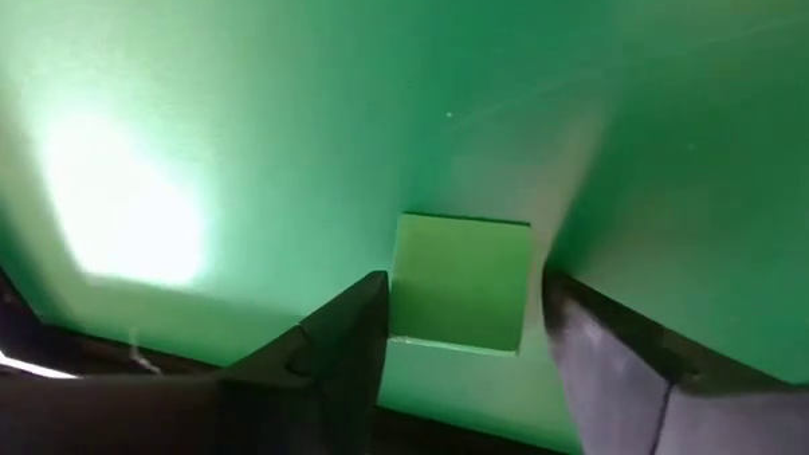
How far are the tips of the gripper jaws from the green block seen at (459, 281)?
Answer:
From the fingertips, the distance to the green block seen at (459, 281) comes to 0.017 m.
